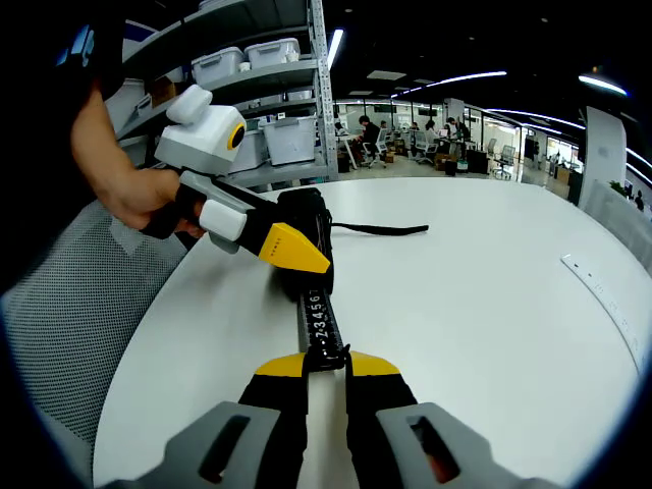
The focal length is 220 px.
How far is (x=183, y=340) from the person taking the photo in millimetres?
151

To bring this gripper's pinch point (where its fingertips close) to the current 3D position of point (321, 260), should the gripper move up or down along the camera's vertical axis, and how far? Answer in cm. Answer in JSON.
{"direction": "up", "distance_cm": 5.5}

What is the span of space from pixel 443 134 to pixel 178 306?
552.7cm

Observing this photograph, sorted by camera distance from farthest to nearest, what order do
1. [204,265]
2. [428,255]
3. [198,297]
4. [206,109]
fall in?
[204,265] → [428,255] → [198,297] → [206,109]

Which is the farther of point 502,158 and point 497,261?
point 502,158

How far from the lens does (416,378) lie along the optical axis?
115 mm

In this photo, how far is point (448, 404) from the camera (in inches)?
3.67

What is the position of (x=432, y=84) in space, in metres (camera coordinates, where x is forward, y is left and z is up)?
(3.967, -2.758, 4.509)

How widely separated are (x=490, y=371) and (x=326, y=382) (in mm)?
117

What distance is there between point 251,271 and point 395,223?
0.695 feet

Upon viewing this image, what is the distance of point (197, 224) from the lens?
152mm

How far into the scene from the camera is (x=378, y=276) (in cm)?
21.0

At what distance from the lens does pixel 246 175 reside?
104.0cm

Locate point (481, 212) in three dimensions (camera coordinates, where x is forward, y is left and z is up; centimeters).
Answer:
(32.8, -28.6, 7.5)

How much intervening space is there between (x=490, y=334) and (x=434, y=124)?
621.4 centimetres

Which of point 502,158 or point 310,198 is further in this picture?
point 502,158

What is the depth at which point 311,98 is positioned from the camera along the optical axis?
170.9cm

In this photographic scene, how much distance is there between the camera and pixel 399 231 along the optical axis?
275 millimetres

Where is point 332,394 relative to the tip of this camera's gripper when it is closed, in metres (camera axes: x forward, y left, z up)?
(-0.012, 0.002, -0.028)

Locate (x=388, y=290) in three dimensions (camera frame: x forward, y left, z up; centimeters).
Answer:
(19.0, -5.4, -3.6)

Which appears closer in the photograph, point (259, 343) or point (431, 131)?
point (259, 343)

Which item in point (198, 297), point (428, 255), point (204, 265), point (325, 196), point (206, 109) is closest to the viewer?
point (206, 109)

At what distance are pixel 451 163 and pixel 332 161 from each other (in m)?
3.88

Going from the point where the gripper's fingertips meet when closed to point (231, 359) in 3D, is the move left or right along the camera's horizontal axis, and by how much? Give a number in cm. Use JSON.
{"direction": "left", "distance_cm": 7.9}

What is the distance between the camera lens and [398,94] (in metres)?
4.69

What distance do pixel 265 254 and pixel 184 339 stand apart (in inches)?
4.53

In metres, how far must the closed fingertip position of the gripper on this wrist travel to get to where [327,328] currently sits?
0.01
